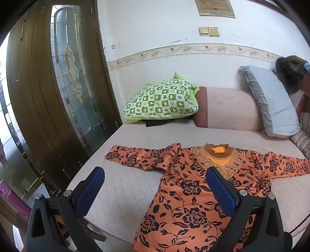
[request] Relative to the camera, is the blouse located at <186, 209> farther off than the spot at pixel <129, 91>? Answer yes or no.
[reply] No
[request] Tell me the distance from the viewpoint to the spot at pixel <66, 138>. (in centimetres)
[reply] Its depth is about 74 cm.
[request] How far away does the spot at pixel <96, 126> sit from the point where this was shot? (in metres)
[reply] It's roughly 1.06 m from the lens.
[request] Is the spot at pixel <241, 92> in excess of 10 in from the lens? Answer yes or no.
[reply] Yes
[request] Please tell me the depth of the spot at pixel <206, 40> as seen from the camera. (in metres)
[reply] Depth: 0.67 m.
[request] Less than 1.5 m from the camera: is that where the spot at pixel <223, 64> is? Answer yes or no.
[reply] Yes
